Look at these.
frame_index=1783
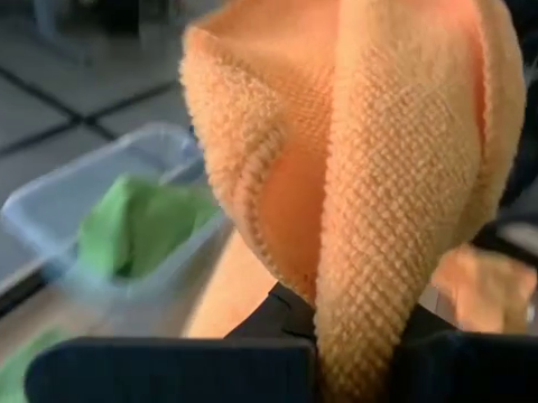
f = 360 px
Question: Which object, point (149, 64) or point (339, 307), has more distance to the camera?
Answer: Point (149, 64).

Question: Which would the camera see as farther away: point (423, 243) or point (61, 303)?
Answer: Point (61, 303).

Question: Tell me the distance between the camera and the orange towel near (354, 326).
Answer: 2.5 inches.

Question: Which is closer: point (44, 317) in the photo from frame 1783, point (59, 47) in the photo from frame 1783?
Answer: Point (44, 317) in the photo from frame 1783.

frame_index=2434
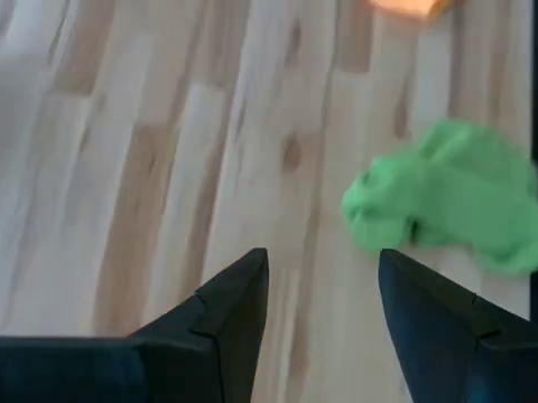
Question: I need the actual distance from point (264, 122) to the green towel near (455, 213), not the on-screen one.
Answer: 7.7 inches.

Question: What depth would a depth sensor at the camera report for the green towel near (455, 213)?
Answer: 12.1 inches.

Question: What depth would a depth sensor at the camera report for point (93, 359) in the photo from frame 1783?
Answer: 1.4 inches.

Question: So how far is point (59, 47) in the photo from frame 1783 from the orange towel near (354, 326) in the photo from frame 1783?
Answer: 132.2 inches.

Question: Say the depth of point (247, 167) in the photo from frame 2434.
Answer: 13.8 inches.

